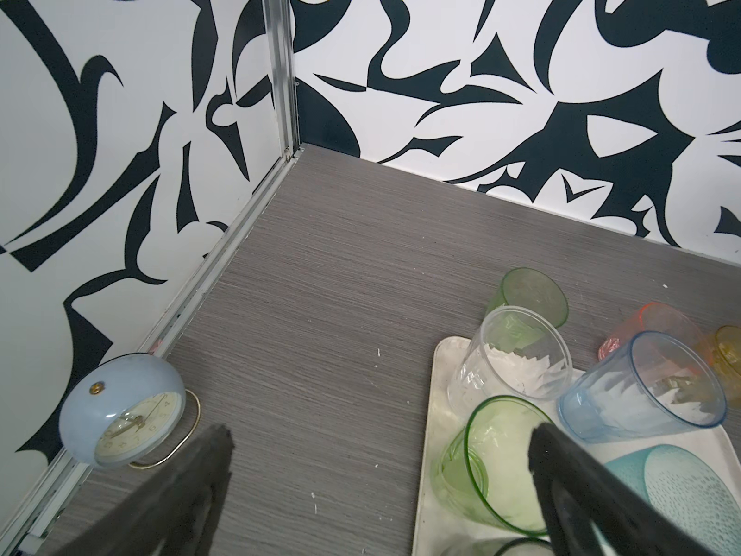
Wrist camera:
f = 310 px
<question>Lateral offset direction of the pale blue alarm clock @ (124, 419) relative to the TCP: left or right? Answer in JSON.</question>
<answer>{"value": "left"}</answer>
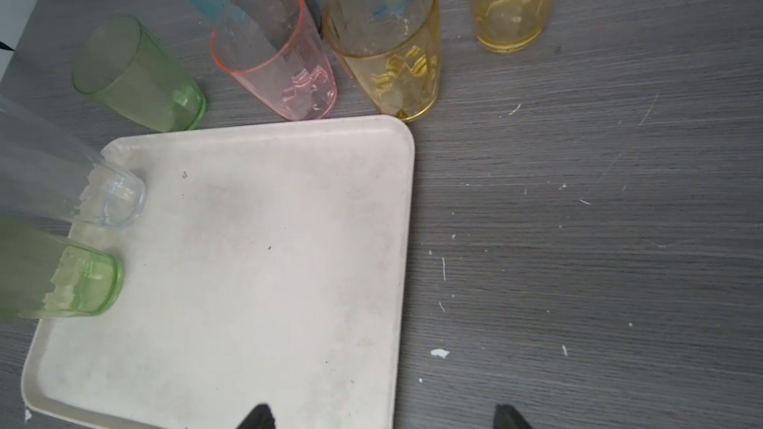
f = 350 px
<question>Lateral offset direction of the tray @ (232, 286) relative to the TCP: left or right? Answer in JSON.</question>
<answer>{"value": "left"}</answer>
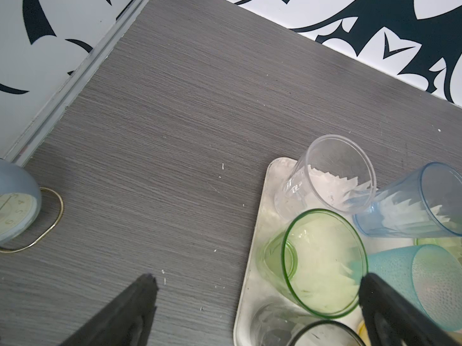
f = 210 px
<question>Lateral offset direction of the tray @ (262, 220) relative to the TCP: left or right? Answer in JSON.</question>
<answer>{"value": "right"}</answer>
